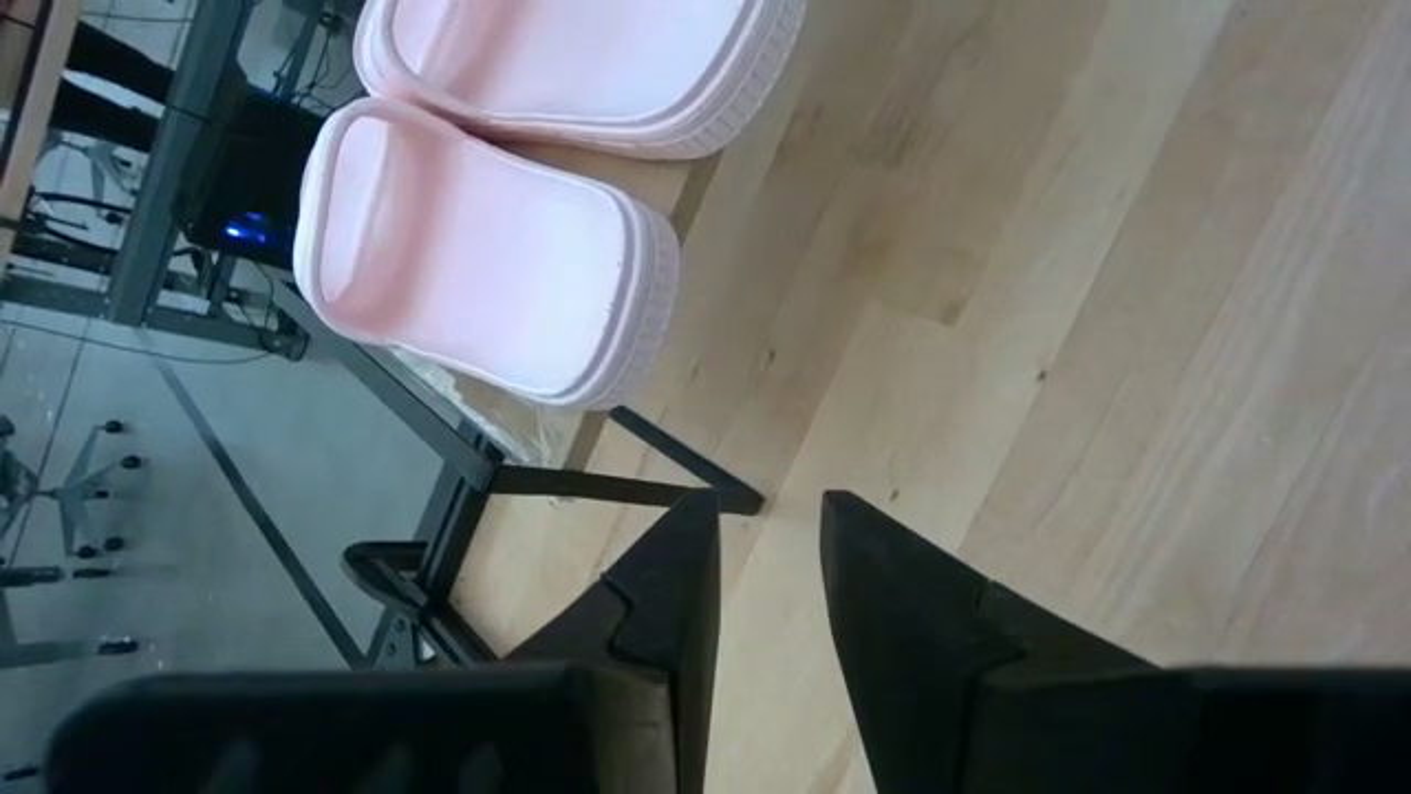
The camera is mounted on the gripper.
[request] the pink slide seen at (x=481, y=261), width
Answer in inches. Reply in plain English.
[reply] The physical width of the pink slide seen at (x=481, y=261) comes out to 3.2in.
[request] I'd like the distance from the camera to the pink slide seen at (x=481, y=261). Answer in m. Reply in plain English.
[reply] In camera coordinates, the pink slide seen at (x=481, y=261) has a depth of 0.267m.
